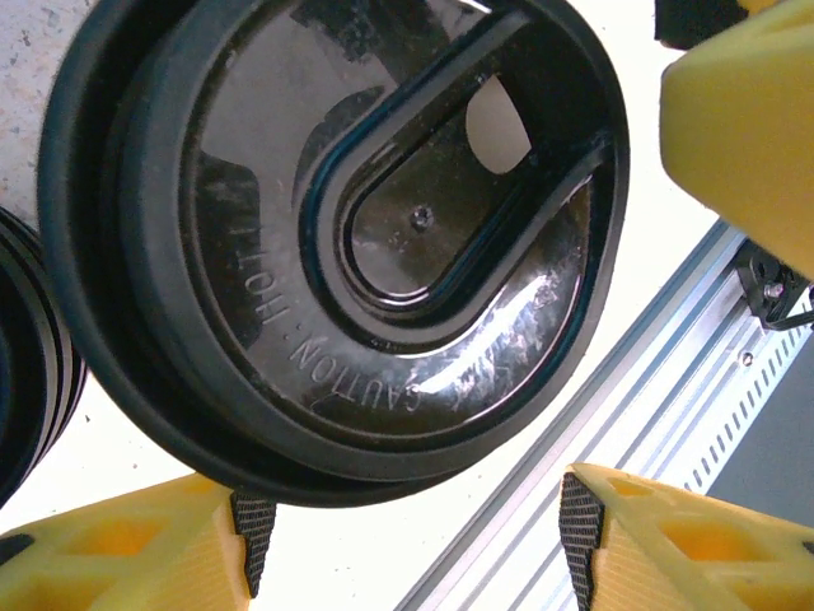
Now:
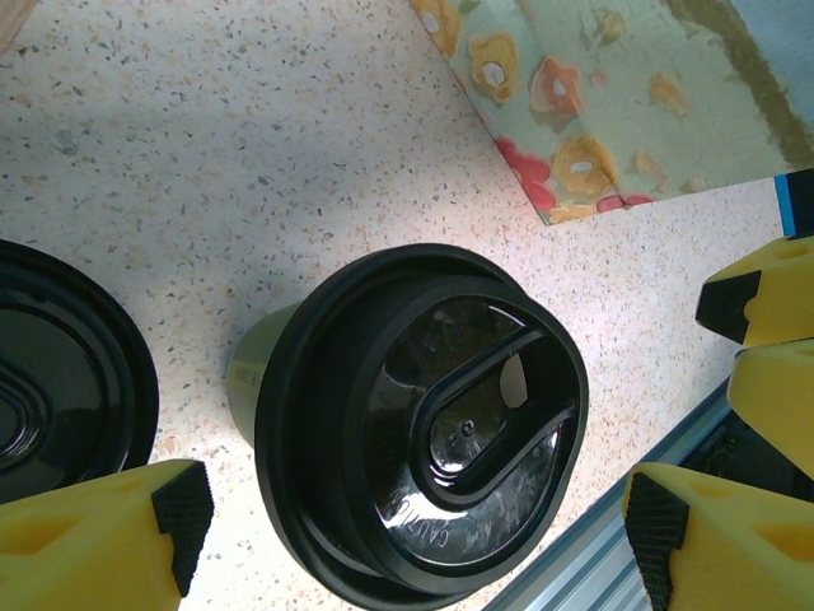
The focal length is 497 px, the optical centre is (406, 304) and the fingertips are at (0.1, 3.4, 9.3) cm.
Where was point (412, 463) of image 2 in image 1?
[322, 297]
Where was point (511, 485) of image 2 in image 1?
[518, 294]
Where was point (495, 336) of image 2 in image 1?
[432, 42]
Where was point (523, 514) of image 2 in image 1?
[546, 332]
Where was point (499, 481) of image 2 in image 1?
[492, 293]
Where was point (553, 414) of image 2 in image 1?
[570, 166]
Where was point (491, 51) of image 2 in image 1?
out of view
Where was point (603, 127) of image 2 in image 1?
out of view
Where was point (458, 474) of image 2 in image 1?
[422, 295]
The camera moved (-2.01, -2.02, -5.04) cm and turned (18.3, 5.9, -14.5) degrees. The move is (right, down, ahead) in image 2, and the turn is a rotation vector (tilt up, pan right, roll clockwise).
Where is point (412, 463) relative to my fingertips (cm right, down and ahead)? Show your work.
Same point in image 1: (322, 297)
Lens distortion: small
Corrected for the turn = (322, 297) rotated by (-18.3, -5.9, 14.5) degrees = (248, 431)
Parallax in x = 248 - 412 = -164 px
Pixels from centre = 248 - 406 = -158 px
Depth = (focal length * move right - pixels from centre * move ahead) / parallax = (497 * (-2.01) - (-158) * (-5.04)) / (-164) = (-998.97 - 796.32) / (-164) = -1795.29 / (-164) = 10.9 cm
Right of the camera = (x - centre x) * depth / focal length = (412 - 406) * 10.9 / 497 = 0.1 cm
Down from the camera = (y - centre y) * depth / focal length = (463 - 304) * 10.9 / 497 = 3.5 cm
Offset = (right, down, depth) - fingertips = (0.1, 3.5, 10.9) - (0.1, 3.4, 9.3) = (0.0, 0.1, 1.6) cm
If I closed now, would that point be between the fingertips? maybe
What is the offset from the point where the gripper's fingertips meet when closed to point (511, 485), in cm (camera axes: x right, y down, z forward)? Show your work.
Same point in image 1: (518, 294)
Lens distortion: small
Corrected for the turn = (518, 294) rotated by (-18.3, -5.9, 14.5) degrees = (448, 478)
Parallax in x = 448 - 511 = -63 px
Pixels from centre = 448 - 406 = 42 px
Depth = (focal length * move right - pixels from centre * move ahead) / parallax = (497 * (-2.01) - 42 * (-5.04)) / (-63) = (-998.97 - (-211.68)) / (-63) = -787.29 / (-63) = 12.5 cm
Right of the camera = (x - centre x) * depth / focal length = (511 - 406) * 12.5 / 497 = 2.6 cm
Down from the camera = (y - centre y) * depth / focal length = (485 - 304) * 12.5 / 497 = 4.6 cm
Offset = (right, down, depth) - fingertips = (2.6, 4.6, 12.5) - (0.1, 3.4, 9.3) = (2.5, 1.2, 3.2) cm
If I closed now, would that point be between the fingertips? no
